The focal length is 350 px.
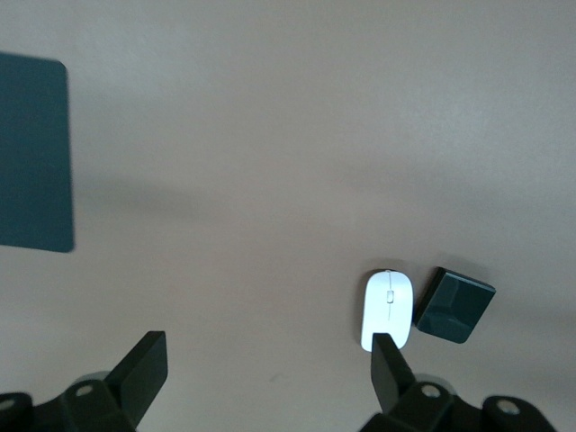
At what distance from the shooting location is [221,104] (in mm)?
363

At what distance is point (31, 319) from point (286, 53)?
1.436ft

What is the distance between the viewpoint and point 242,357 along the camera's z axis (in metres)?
0.45

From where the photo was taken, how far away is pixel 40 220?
1.284 feet

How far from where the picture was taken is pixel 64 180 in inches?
14.93

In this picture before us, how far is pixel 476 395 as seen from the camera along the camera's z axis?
1.573ft

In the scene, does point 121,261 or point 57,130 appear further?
point 121,261

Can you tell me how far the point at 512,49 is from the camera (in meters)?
0.35

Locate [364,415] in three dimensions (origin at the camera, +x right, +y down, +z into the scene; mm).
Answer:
(102, 273, 484)

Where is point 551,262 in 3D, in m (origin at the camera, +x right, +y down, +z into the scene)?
(0.320, 0.052, 0.425)

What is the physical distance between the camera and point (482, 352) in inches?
18.09

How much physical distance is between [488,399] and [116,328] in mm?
442

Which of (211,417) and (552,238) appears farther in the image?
(211,417)

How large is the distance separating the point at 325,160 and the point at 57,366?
0.43m

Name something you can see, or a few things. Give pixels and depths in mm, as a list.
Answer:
- mouse [388,309]: 409 mm
- phone [454,305]: 423 mm

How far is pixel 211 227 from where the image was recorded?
40.1cm

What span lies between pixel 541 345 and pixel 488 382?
85 millimetres

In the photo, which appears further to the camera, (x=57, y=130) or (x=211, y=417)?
(x=211, y=417)
